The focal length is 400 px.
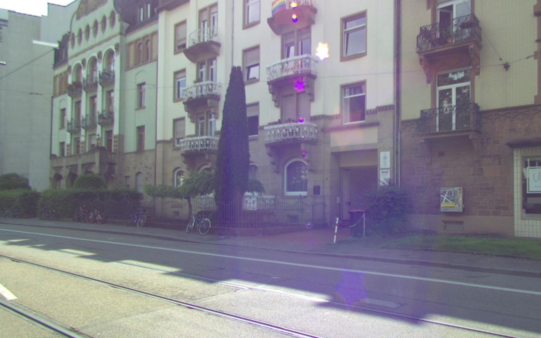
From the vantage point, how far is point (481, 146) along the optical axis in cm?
1595

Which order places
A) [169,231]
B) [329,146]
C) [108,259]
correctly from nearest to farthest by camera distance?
[108,259]
[169,231]
[329,146]

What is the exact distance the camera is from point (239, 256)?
1141 centimetres

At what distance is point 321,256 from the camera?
11.7 metres

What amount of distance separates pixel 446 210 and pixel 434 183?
4.40ft

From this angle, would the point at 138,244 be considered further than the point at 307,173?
No

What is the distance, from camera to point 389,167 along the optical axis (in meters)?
18.4

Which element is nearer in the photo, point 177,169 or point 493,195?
point 493,195

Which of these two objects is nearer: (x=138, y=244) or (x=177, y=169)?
(x=138, y=244)

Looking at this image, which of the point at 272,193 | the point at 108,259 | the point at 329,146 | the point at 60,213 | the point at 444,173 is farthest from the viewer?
the point at 60,213

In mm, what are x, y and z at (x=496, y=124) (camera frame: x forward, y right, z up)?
(15642, 9162, 1744)

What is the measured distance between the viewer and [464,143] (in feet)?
54.0

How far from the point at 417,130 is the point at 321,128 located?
512 centimetres

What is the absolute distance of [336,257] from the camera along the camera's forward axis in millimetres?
11660

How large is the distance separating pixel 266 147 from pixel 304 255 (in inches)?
445

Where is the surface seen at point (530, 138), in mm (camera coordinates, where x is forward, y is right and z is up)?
(14773, 10047, 1170)

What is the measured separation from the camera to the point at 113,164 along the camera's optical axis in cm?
3462

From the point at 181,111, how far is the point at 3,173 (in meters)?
37.5

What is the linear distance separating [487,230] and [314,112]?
10.3 metres

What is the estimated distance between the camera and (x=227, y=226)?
706 inches

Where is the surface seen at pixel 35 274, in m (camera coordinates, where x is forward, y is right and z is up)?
(8.31, -4.68, -2.05)

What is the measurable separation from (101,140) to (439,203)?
30.2 m

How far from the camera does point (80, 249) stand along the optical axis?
12939 millimetres
